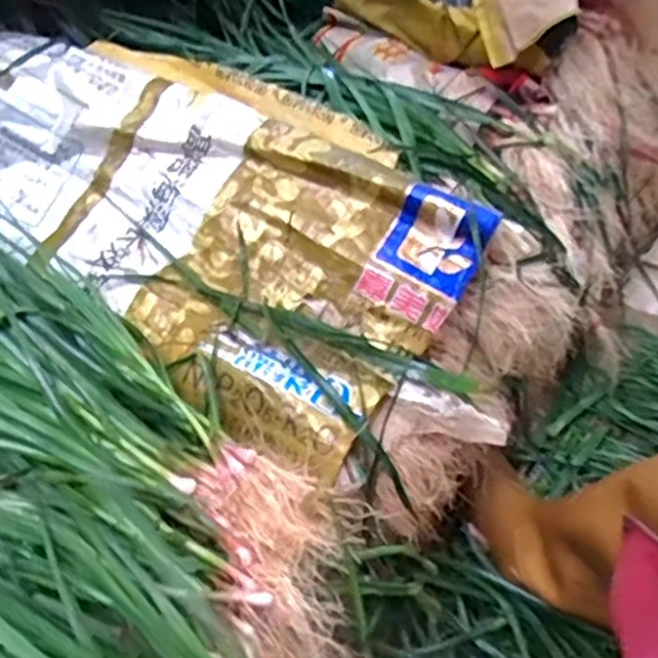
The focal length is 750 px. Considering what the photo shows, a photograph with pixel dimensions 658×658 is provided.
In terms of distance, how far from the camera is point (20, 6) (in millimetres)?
901

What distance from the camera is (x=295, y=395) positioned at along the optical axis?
68.1cm

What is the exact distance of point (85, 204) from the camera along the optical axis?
821 millimetres

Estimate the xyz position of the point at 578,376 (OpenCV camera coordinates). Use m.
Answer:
(0.348, 0.066, 1.047)

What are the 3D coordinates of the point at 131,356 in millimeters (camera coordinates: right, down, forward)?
(-181, 25, 684)

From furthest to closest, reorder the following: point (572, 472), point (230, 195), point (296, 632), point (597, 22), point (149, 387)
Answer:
point (597, 22), point (572, 472), point (230, 195), point (149, 387), point (296, 632)

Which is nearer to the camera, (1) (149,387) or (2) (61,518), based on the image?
(2) (61,518)

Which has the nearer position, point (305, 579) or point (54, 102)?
point (305, 579)

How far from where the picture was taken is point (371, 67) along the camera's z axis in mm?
1033

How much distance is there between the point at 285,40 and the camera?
3.445ft

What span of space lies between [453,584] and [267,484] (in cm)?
24.6

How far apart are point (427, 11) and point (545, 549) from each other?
0.70 meters

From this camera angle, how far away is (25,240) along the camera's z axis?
0.77 m

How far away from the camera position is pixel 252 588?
0.61m

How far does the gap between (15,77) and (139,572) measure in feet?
1.81

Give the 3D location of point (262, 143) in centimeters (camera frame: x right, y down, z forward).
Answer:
(-7.1, -19.6, 78.7)

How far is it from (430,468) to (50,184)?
51.6 centimetres

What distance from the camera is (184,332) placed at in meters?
0.72

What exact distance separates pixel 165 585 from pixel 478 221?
0.44 meters

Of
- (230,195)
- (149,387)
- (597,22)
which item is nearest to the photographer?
(149,387)

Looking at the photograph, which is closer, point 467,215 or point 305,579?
point 305,579

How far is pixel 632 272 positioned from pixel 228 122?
75.8cm

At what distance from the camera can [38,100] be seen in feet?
2.67
